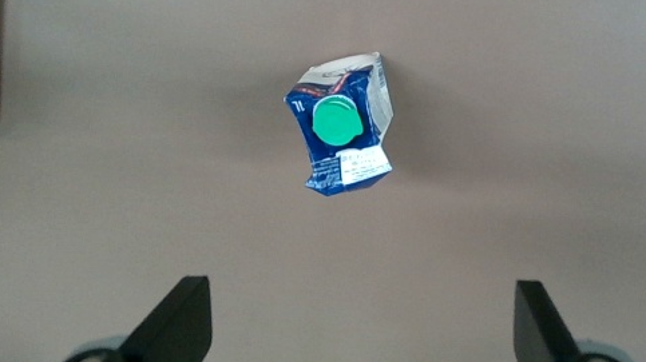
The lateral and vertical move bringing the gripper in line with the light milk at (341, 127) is 2.9 centimeters left and 2.2 centimeters up.
